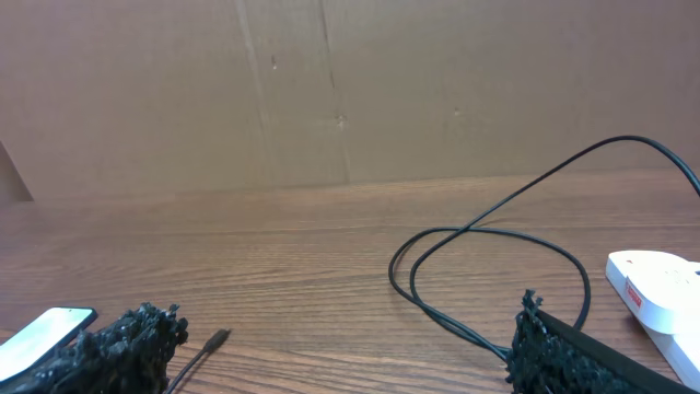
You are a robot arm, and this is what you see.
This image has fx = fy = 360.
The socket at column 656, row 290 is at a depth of 26.1 cm.
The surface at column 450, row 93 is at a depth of 56.3 cm.
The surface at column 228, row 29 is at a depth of 60.0 cm.
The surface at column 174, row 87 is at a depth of 66.8 cm.
